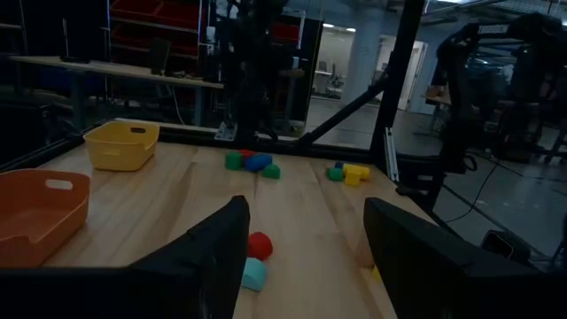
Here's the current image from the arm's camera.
Up/down (gripper camera) from the tool axis to the red cylinder at pixel (x=260, y=249)	down
jaw alignment to the light blue half-round block at pixel (x=254, y=267) (m; use signs: + is right and up)	[-0.046, -0.166]
forward distance from the fingertips along the tool axis to the light blue half-round block at pixel (x=254, y=267) (m)	0.167
the red cylinder at pixel (x=260, y=249) lateral offset from the gripper axis (m; positive means right)	-0.042
